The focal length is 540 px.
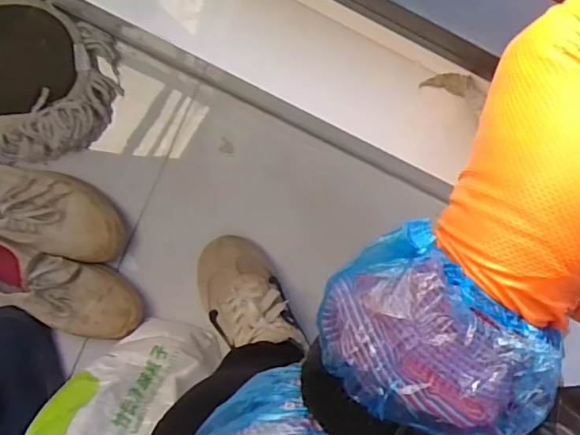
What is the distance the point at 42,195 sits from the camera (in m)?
0.674

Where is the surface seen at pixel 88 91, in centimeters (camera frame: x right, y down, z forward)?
(-24.1, -15.2, 69.2)

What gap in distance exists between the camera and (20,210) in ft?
2.135

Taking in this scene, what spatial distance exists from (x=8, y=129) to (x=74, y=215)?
0.147 metres

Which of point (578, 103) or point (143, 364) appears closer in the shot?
point (578, 103)

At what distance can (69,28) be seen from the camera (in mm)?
669

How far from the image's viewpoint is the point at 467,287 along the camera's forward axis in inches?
6.03

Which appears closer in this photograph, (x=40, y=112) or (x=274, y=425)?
(x=274, y=425)

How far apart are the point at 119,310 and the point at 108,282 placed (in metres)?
0.043

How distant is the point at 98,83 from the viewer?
70.2cm

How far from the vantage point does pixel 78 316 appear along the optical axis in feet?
2.197

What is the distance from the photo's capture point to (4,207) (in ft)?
2.114

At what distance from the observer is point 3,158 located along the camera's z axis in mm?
731

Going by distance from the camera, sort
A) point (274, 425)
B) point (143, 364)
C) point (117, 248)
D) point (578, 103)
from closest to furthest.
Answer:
point (578, 103) → point (274, 425) → point (143, 364) → point (117, 248)

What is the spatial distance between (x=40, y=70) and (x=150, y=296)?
0.989 ft

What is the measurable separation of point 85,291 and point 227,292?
6.61 inches

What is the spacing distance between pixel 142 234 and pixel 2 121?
0.693 feet

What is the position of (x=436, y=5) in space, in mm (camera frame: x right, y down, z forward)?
(68, -98, 245)

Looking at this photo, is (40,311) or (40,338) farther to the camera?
(40,338)

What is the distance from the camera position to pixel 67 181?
27.11 inches

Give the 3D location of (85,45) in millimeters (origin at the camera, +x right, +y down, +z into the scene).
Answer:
(-241, -205, 685)

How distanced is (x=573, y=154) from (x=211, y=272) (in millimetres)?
554

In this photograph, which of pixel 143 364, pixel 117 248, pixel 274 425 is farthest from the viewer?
pixel 117 248
